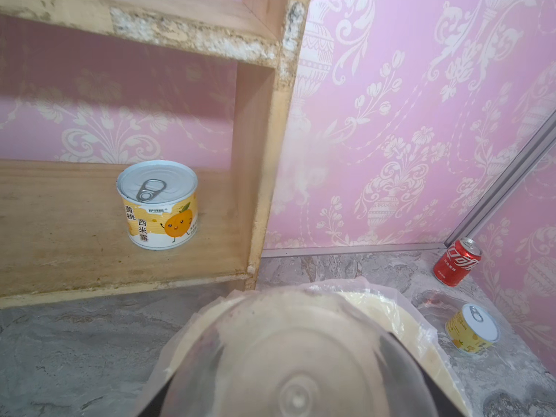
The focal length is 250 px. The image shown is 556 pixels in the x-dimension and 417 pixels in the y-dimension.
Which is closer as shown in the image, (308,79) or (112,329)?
(308,79)

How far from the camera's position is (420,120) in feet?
1.51

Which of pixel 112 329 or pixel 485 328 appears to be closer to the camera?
pixel 112 329

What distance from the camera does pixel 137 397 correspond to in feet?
1.20

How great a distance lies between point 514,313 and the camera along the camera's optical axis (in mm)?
596

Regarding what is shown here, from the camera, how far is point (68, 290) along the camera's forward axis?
0.794 feet

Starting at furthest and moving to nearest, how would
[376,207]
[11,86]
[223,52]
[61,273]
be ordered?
[376,207], [11,86], [61,273], [223,52]

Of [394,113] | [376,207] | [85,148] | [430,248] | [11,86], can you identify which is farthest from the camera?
[430,248]

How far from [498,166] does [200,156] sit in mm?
714

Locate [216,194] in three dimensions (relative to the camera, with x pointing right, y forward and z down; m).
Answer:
(-0.088, 0.370, -0.020)

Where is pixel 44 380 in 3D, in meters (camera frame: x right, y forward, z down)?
(-0.311, 0.367, 0.217)

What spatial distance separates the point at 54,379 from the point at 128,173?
0.30 metres

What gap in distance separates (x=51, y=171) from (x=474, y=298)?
2.857ft

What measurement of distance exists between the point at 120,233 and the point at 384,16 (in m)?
0.44

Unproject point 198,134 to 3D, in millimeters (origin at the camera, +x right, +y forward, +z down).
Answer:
(-126, 412, -112)

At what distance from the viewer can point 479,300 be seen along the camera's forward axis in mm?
589

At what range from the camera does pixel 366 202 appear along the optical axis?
1.892 feet

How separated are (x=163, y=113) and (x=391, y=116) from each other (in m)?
0.39

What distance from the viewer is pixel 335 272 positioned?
0.58m

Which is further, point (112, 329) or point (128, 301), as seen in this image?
point (128, 301)

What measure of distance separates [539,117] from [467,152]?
0.568ft

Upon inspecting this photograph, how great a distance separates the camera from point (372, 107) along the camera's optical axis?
1.407 feet

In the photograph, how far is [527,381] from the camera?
457 mm
